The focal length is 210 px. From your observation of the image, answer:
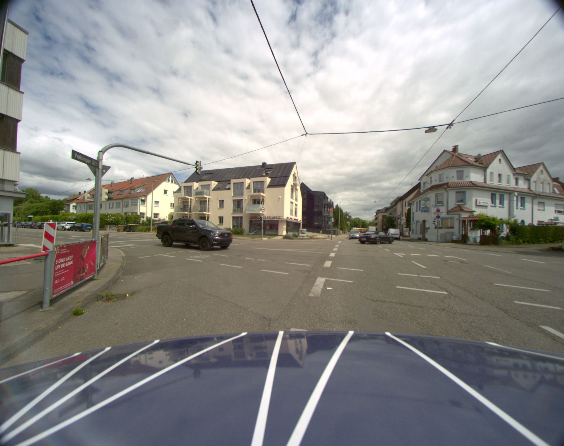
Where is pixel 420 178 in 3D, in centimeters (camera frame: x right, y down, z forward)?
(2296, -739, 3458)

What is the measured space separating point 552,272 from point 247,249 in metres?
13.9

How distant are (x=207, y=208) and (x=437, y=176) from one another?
35.8 metres

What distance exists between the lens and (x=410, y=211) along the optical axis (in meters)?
47.1

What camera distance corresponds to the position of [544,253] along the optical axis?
55.6 feet

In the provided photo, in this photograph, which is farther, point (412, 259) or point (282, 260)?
point (412, 259)

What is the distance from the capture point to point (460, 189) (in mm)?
27213

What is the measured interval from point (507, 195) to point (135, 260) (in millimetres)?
42883

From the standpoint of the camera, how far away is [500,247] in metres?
20.7

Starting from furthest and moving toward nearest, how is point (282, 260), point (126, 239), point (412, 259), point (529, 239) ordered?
1. point (529, 239)
2. point (126, 239)
3. point (412, 259)
4. point (282, 260)

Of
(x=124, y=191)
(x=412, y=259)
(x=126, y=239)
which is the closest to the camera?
(x=412, y=259)

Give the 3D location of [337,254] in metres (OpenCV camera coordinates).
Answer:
(3.17, 1.82, 11.96)

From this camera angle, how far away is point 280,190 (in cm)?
3127

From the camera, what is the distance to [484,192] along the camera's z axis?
90.0 ft

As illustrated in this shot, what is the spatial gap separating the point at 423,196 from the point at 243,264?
35782 mm

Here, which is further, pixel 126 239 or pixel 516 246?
pixel 516 246

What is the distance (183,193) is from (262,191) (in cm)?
1570

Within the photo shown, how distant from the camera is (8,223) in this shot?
30.3ft

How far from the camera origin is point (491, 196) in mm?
27878

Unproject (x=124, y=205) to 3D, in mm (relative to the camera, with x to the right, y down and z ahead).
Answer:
(-37970, -4143, 49841)

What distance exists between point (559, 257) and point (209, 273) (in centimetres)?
2346

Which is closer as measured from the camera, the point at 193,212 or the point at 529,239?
the point at 529,239

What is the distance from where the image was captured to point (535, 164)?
32148 mm
